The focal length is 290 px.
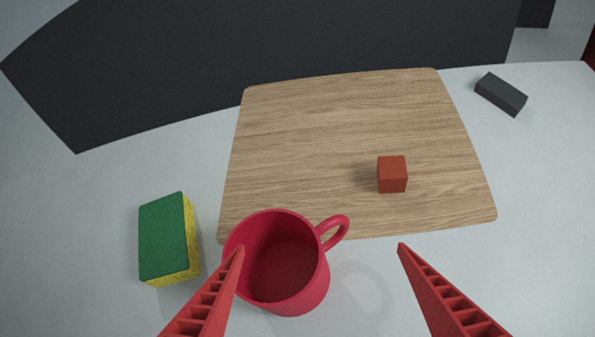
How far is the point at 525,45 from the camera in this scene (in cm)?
156.3

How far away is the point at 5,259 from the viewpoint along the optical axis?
38.9cm

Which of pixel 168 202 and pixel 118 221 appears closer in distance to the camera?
pixel 168 202

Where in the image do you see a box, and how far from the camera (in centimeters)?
(501, 94), 37.2 centimeters

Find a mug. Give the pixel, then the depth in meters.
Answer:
(284, 260), 0.310 meters

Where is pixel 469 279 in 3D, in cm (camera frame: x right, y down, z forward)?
(18.6, 12.1, 25.7)

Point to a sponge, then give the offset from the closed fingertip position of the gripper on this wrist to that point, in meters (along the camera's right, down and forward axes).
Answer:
(168,241), offset (-0.168, 0.048, 0.179)

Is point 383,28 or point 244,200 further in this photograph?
point 383,28

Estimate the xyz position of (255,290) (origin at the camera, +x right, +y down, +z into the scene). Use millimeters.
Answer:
(-46, 134, 295)

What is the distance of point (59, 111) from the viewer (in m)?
0.754

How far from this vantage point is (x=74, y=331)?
288mm

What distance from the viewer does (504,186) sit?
30.8 centimetres

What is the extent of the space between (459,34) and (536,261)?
71.9 centimetres

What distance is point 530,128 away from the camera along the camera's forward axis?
34.8 centimetres

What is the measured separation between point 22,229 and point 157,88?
55.1 cm

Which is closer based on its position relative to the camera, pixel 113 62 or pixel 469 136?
pixel 469 136

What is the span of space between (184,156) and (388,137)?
31.6 centimetres

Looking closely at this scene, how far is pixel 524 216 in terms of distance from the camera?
27.8cm

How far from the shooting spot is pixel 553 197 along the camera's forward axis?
27.9 cm

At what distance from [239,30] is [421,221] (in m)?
0.619

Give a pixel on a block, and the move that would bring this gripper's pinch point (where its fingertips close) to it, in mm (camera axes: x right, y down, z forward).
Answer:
[391, 174], offset (96, -33, 180)
